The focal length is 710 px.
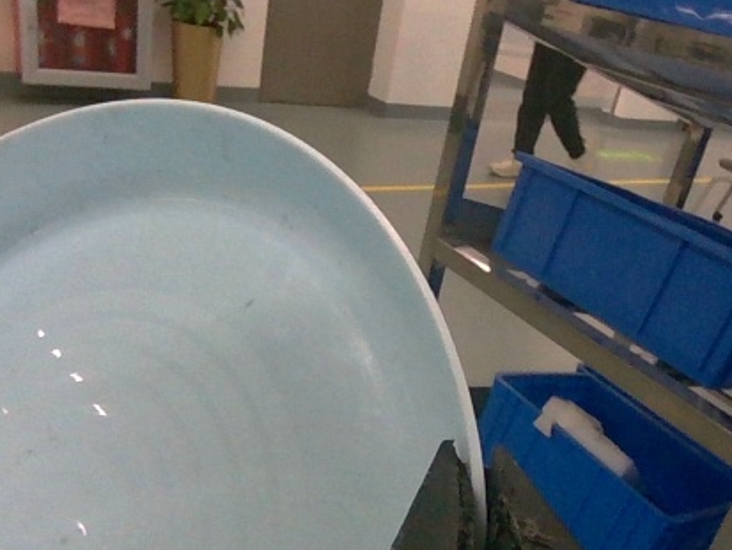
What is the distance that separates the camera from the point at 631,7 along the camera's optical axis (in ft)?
3.157

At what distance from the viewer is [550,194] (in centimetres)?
112.8

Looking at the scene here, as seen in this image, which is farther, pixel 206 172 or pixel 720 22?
pixel 720 22

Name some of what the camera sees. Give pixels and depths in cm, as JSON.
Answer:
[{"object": "blue tray", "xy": [598, 476], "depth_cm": 114.9}]

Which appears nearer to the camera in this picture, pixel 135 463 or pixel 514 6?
pixel 135 463

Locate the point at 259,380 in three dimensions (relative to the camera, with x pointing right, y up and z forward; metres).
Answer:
(-0.020, -0.020, 0.133)

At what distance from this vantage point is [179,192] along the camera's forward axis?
154 millimetres

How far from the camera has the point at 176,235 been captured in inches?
6.02

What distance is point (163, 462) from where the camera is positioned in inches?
5.27

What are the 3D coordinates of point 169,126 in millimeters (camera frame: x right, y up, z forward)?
(-40, 30, 148)

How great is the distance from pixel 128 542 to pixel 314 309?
0.054 m

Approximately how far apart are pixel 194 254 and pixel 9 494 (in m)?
0.060

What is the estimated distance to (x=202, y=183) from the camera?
0.150 metres

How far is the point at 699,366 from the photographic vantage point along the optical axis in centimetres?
91.5

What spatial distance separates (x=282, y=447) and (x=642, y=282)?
95.2cm

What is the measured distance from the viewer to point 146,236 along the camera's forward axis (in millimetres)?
156

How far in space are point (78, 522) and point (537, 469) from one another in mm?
1215

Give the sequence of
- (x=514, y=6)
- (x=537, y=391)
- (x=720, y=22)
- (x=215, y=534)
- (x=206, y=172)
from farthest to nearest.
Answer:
(x=537, y=391)
(x=514, y=6)
(x=720, y=22)
(x=206, y=172)
(x=215, y=534)
